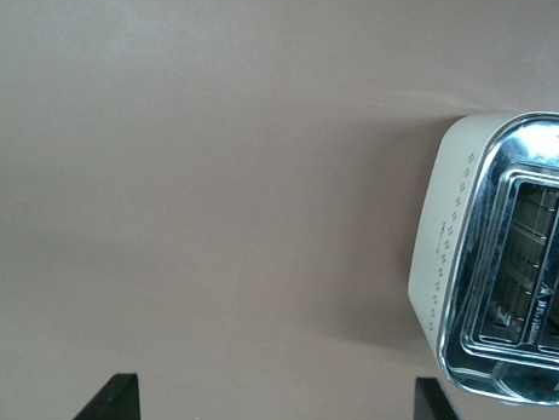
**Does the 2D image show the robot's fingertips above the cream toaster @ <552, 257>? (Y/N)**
N

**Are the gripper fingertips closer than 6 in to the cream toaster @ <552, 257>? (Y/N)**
N

